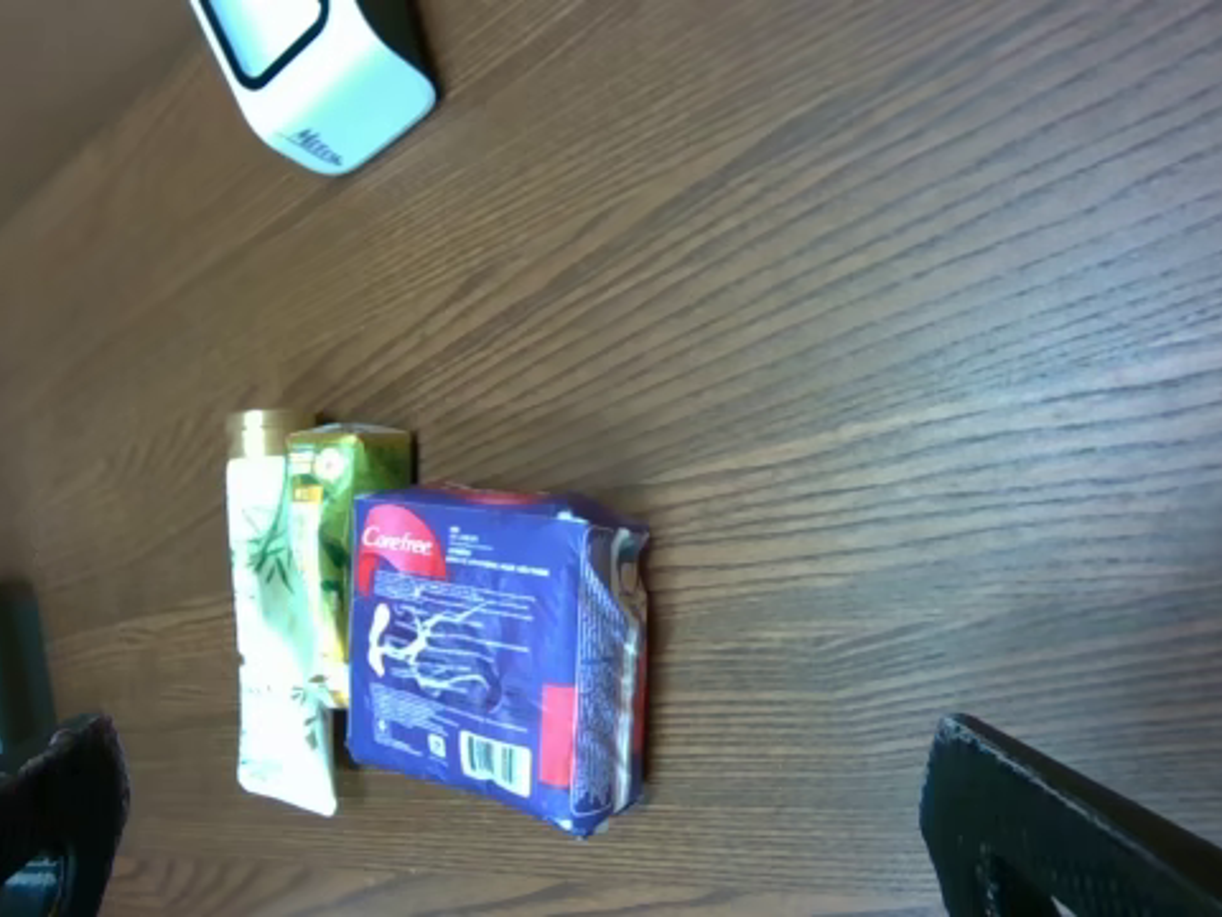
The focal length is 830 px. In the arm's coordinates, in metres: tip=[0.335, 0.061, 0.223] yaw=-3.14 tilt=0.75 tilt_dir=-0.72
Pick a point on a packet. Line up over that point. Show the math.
Packet: at (495, 709)
Where the gripper would land: (906, 581)
Offset right in the picture ≈ -0.134 m
Offset up in the picture ≈ -0.053 m
Picture right, in the arm's axes = (cos(yaw), sin(yaw)) = (cos(-3.14), sin(-3.14)) = (-1.000, -0.002)
Picture up, in the arm's axes = (-sin(yaw), cos(yaw)) = (0.002, -1.000)
Move = offset right × picture right + offset up × picture up = -0.134 × (-1.000, -0.002) + (-0.053) × (0.002, -1.000) = (0.134, 0.053) m
Target = tip + move = (0.335, 0.061) + (0.134, 0.053) = (0.469, 0.114) m
Length of the move = √(0.134² + 0.053²) = 0.144 m
Lined up to begin with (within 0.02 m)? 0.144 ≥ 0.02, so no
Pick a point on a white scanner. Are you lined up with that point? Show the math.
White scanner: at (319, 59)
Where the gripper would land: (906, 581)
Offset right in the picture ≈ -0.243 m
Offset up in the picture ≈ 0.233 m
Picture right, in the arm's axes = (cos(yaw), sin(yaw)) = (cos(-3.14), sin(-3.14)) = (-1.000, -0.002)
Picture up, in the arm's axes = (-sin(yaw), cos(yaw)) = (0.002, -1.000)
Move = offset right × picture right + offset up × picture up = -0.243 × (-1.000, -0.002) + 0.233 × (0.002, -1.000) = (0.243, -0.233) m
Target = tip + move = (0.335, 0.061) + (0.243, -0.233) = (0.578, -0.172) m
Length of the move = √(0.243² + (-0.233)²) = 0.337 m
Lined up (within 0.02 m)? 0.337 ≥ 0.02, so no
